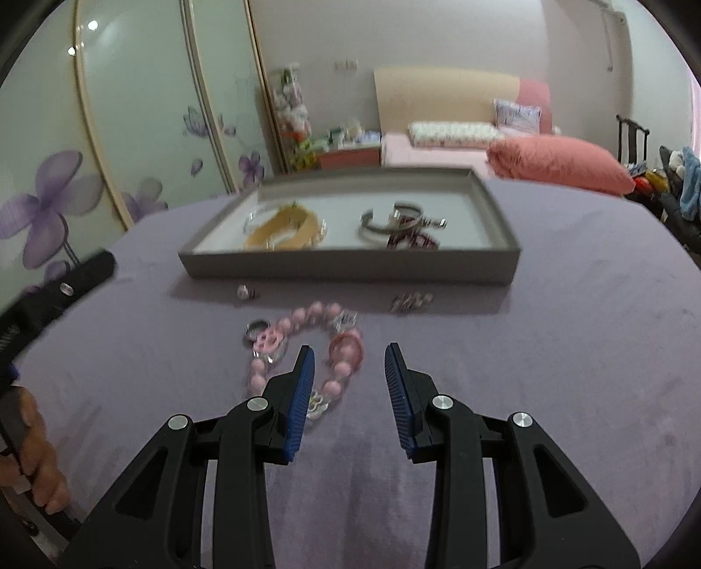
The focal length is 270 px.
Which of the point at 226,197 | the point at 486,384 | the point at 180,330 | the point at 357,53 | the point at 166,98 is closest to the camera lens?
the point at 486,384

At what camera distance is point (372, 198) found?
1.109ft

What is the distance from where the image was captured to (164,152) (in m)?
0.922

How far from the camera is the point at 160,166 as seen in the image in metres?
0.912

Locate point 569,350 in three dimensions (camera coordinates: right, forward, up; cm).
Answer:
(15.0, 13.6, -4.6)

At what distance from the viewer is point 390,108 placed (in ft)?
5.607

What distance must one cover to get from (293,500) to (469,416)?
0.102 metres

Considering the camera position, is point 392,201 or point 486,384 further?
point 392,201

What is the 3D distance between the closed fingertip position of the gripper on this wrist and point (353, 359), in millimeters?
31

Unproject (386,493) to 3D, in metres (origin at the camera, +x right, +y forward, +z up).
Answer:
(0.018, 0.101, -0.101)

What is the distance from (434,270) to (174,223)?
47.0 cm

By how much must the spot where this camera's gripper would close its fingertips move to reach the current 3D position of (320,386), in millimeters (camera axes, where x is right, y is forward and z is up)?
(-19, 25, -25)

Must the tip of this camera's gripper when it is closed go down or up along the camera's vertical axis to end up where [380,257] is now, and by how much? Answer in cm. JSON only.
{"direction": "up", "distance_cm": 5.6}

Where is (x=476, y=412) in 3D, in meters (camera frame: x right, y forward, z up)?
(0.069, 0.125, -0.070)

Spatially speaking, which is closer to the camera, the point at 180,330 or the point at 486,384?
the point at 486,384

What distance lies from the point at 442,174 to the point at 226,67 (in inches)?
70.24

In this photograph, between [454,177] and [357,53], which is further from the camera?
[357,53]

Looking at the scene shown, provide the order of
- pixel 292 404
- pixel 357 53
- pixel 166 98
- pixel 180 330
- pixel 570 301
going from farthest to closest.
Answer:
1. pixel 357 53
2. pixel 166 98
3. pixel 180 330
4. pixel 570 301
5. pixel 292 404

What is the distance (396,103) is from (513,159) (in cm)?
116.8

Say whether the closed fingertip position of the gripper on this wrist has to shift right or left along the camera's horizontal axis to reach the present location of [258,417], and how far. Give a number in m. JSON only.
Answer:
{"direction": "left", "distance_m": 0.027}

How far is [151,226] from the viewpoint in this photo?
0.454 meters

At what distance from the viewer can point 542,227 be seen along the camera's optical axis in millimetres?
247

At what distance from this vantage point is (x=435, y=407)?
2.72 inches

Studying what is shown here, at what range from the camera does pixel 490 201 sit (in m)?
0.246

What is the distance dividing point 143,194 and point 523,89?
2.537 m

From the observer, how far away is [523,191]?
1.048 ft

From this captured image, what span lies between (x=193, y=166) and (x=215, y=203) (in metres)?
0.996
